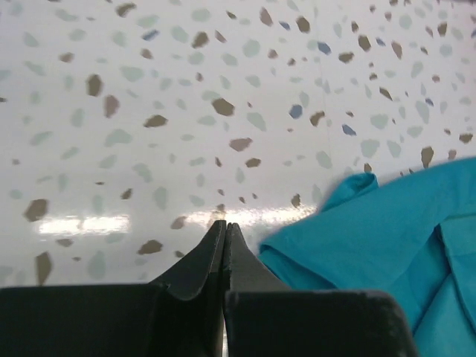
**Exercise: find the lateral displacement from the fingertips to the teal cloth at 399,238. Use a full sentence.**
The side offset from the fingertips to the teal cloth at 399,238 works out to 14.6 centimetres to the right.

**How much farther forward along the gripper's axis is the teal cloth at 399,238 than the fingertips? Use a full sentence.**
The forward distance from the fingertips along the tool axis to the teal cloth at 399,238 is 5.0 centimetres.

